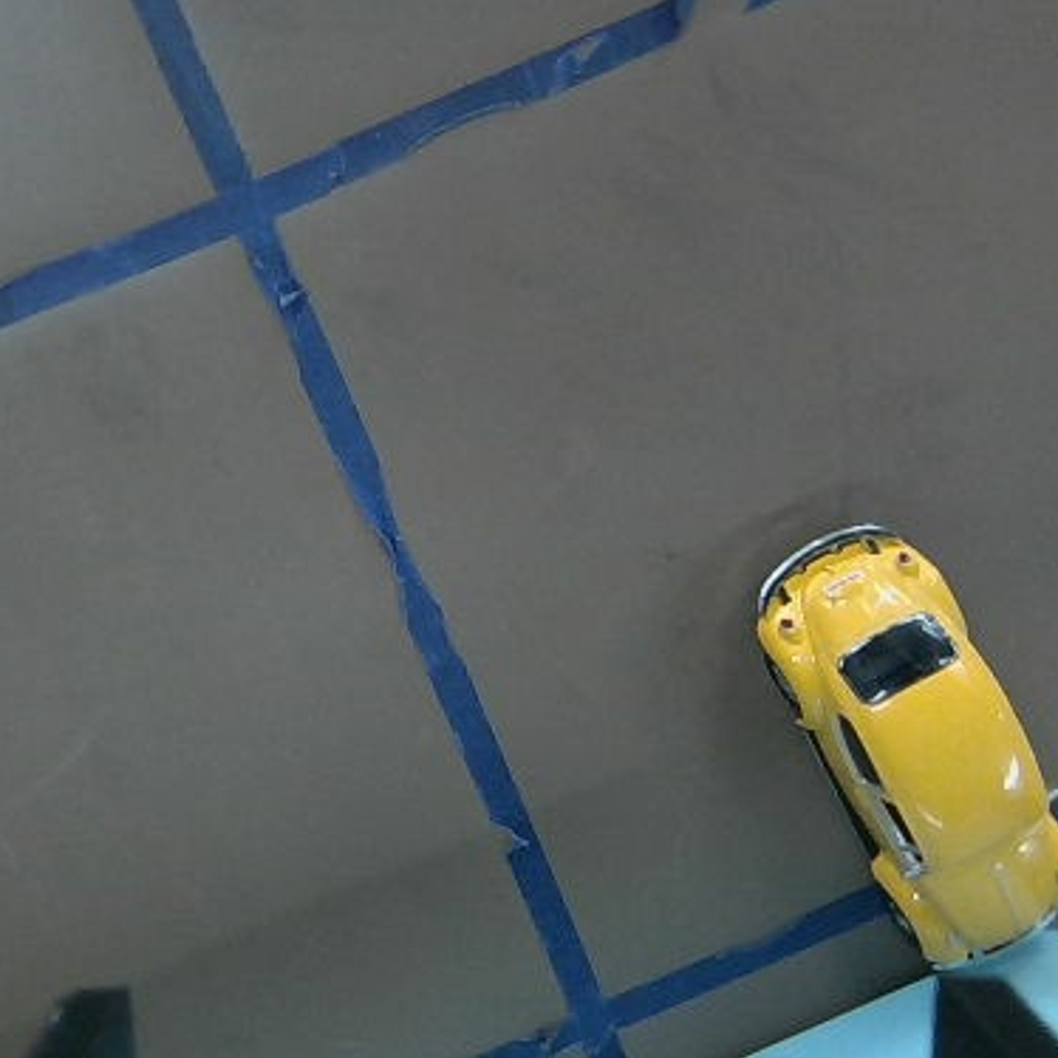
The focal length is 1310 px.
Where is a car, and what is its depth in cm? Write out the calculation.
Pixel: (895, 697)
Endpoints: (814, 540), (1018, 938)
Span in the image = sqrt((1018 - 814)^2 + (938 - 540)^2) = 447 px
True span ≈ 10.2 cm
Distance from the camera = focal length * true span / span in the image = 1310 * 10.2 / 447 = 29.9 cm
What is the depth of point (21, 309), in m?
0.29
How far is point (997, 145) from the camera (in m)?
0.30
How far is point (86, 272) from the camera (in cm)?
29.2
